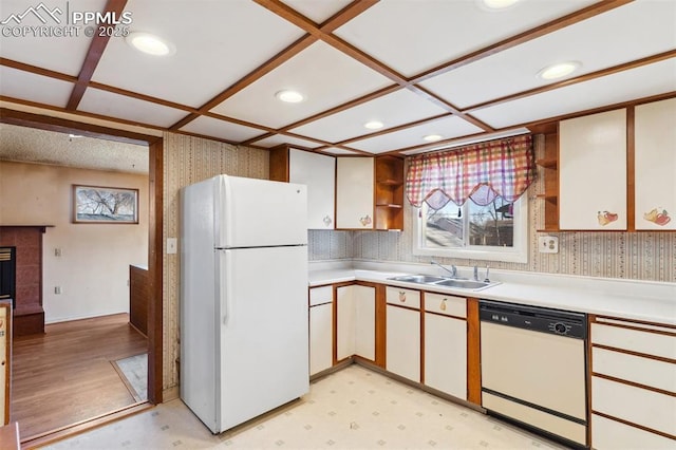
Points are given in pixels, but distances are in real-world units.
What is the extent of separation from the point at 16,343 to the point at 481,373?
202 inches

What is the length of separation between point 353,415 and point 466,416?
817 mm

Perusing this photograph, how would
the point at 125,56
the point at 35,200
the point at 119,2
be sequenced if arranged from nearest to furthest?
1. the point at 119,2
2. the point at 125,56
3. the point at 35,200

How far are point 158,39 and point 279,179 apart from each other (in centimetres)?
189

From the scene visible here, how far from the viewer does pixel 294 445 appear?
2117 mm

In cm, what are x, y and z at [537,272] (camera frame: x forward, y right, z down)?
(276, 163, 39)

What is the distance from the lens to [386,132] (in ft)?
8.95

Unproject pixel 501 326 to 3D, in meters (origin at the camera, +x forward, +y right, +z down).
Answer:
(2.35, 1.14, 0.71)

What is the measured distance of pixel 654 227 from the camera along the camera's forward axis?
6.68 feet

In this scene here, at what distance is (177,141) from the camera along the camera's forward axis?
9.04 feet

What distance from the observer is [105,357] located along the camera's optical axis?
11.7 feet

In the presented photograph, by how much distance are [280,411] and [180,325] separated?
40.9 inches

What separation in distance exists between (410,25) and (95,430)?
3.04m

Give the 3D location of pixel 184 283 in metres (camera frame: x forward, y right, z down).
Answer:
(2.64, -1.21, 0.46)

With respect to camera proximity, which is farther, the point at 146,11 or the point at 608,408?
the point at 608,408

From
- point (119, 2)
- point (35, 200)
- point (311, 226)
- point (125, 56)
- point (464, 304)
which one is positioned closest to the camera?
point (119, 2)

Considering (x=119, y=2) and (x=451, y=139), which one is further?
(x=451, y=139)

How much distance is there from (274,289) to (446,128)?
1793 mm

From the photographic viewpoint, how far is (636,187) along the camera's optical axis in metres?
2.08

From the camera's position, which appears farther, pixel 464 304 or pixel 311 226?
pixel 311 226

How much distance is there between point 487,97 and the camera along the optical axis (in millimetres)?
2010

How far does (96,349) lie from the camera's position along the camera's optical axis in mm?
3830

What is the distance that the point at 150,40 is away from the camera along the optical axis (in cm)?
140
